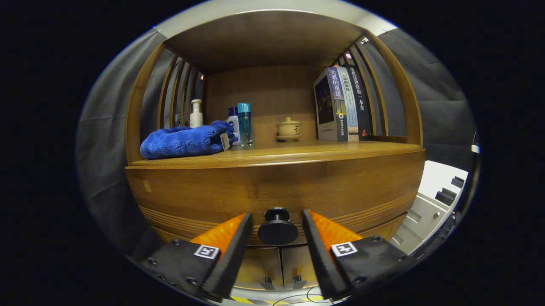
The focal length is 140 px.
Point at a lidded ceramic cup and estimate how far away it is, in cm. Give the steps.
Pixel: (289, 128)
Edges: (277, 129), (300, 128)
Size in the image = √((300 − 277)² + (129 − 128)²) = 23 px
Physical size ≈ 7.0 cm
Distance from the camera = focal length × physical size / size in the image = 140 × 7.0 / 23 = 42.6 cm
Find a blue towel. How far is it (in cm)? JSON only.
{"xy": [187, 140], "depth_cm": 17.8}
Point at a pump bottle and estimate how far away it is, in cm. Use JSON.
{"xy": [196, 113], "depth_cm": 37.2}
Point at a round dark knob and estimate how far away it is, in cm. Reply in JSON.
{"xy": [278, 229], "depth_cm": 12.1}
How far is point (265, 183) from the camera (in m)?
0.149
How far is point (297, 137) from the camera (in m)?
0.424
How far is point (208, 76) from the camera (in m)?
0.449
